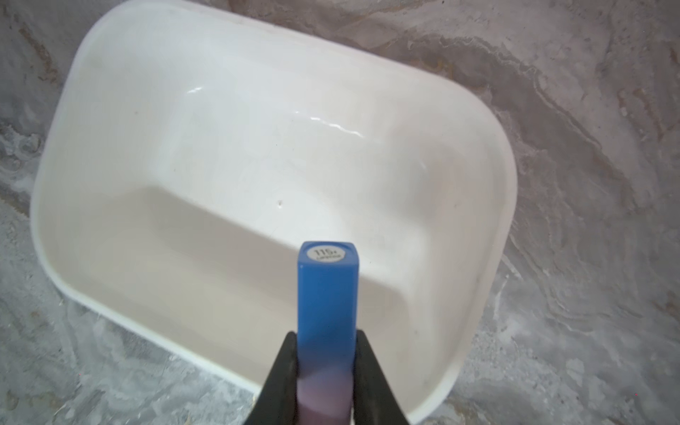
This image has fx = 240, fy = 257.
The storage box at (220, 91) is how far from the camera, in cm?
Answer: 19.1 centimeters
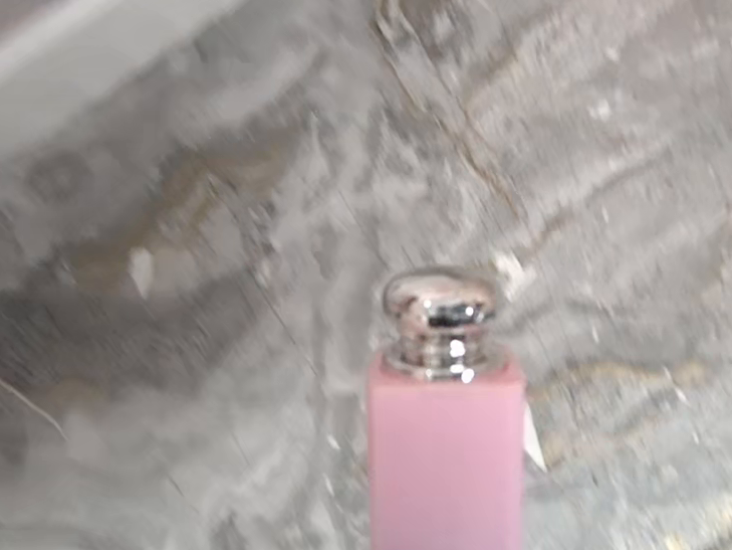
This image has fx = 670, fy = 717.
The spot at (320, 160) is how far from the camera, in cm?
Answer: 21.6 centimeters
